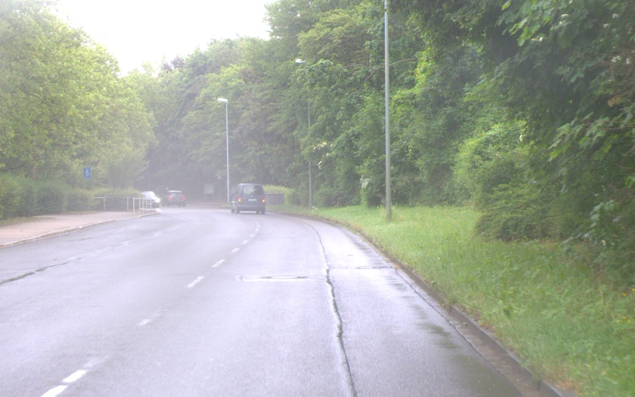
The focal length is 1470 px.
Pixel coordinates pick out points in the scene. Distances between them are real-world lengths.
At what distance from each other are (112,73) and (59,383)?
65.5m

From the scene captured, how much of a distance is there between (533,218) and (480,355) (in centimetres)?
1501

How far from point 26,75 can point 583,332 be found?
46.3 metres

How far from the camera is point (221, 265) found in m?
26.4

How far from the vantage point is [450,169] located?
5937 centimetres

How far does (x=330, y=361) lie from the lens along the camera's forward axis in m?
12.5

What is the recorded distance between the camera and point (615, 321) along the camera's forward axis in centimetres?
1242

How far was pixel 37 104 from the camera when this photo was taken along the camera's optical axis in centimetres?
6365

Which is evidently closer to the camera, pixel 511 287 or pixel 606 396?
pixel 606 396

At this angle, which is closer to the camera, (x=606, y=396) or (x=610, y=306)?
(x=606, y=396)

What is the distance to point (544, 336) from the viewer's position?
12272 millimetres

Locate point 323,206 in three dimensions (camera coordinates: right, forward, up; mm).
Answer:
(329, 78681, -453)

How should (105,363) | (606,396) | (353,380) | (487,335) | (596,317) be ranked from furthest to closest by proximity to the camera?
(487,335)
(596,317)
(105,363)
(353,380)
(606,396)

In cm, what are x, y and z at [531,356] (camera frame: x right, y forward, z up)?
(176, 1206, -129)

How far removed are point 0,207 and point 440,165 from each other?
19825 mm

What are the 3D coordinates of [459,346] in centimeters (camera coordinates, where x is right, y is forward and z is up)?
(132, 1364, -136)

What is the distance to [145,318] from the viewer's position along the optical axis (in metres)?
16.3

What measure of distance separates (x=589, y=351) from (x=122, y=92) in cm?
6780

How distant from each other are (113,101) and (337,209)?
46.7 feet

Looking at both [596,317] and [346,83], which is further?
[346,83]

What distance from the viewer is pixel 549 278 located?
17.5 meters

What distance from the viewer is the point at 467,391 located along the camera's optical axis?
10784 millimetres

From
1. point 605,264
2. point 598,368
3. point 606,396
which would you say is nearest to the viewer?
point 606,396
